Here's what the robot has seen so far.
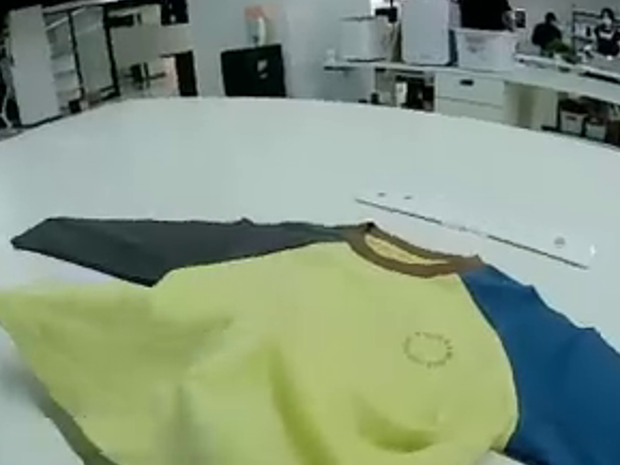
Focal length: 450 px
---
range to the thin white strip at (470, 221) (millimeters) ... 500
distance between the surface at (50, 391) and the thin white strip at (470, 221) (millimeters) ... 451
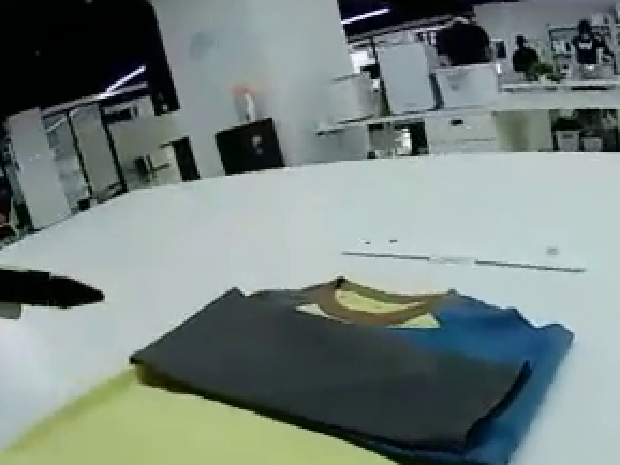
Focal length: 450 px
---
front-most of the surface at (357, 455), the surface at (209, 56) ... surface at (357, 455)
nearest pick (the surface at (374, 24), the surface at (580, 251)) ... surface at (580, 251)
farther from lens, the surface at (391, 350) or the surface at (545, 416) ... surface at (391, 350)
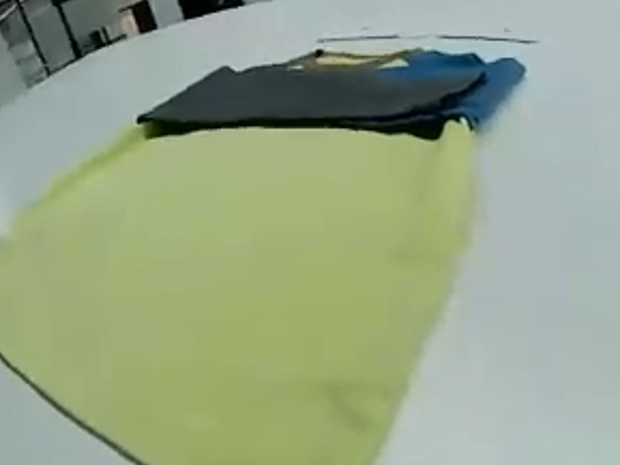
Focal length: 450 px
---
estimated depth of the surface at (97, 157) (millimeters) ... 391
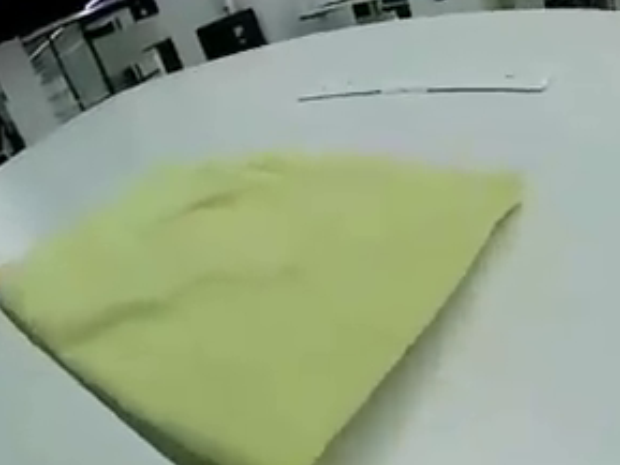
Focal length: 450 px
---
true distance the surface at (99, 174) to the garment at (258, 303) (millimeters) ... 472
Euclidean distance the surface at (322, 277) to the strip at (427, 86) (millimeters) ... 322
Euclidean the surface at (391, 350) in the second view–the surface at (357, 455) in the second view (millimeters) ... 101
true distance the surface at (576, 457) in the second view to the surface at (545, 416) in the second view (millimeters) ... 38
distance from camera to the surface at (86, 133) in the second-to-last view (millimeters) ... 513
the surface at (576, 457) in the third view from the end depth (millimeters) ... 189
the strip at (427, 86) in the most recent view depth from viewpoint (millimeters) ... 449
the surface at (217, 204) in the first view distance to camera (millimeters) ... 580
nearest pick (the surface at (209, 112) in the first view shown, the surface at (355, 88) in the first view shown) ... surface at (209, 112) in the first view shown
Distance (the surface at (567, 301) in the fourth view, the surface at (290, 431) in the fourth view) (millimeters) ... 118
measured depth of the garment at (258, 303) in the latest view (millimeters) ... 202
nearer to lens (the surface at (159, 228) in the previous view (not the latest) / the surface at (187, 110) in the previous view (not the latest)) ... surface at (159, 228) in the previous view (not the latest)
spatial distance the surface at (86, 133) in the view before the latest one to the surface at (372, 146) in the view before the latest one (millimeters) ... 398
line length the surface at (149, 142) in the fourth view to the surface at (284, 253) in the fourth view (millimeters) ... 477
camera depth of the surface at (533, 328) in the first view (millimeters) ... 317
